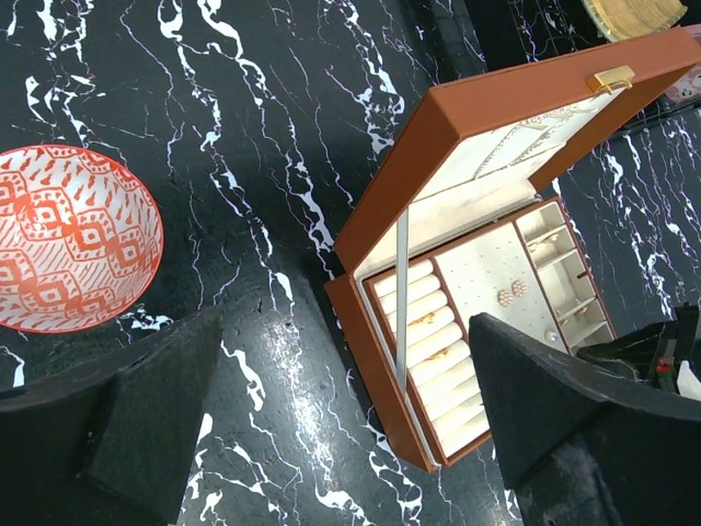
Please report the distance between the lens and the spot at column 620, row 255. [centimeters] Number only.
56

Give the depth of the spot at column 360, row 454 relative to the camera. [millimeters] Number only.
379

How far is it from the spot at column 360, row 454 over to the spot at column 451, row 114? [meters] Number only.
0.30

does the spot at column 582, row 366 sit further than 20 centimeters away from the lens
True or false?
false

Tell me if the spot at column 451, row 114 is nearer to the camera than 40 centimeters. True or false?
true

